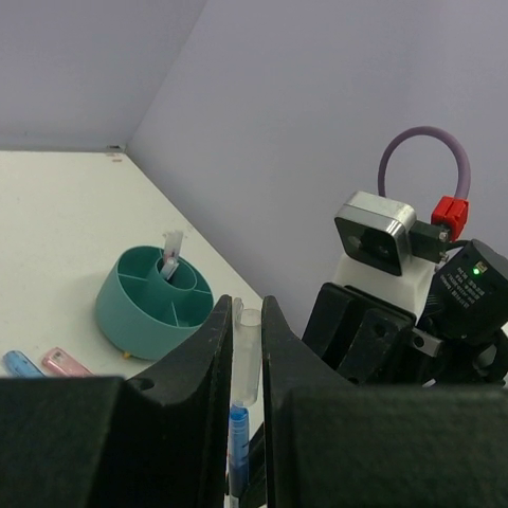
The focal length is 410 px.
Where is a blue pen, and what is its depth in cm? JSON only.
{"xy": [15, 360], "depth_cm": 45.1}
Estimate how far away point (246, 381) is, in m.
0.129
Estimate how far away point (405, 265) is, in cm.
23.2
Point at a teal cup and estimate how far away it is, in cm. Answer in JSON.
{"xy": [147, 314], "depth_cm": 50.3}
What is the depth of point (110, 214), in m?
0.758
